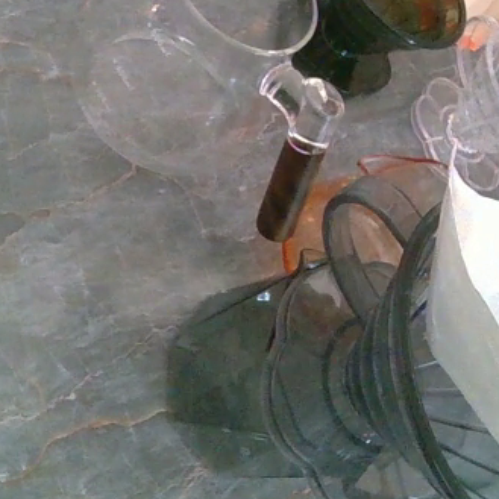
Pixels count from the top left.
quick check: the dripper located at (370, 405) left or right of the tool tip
Right.

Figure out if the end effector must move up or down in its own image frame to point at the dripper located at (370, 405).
Down.

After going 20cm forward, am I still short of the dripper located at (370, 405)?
No.

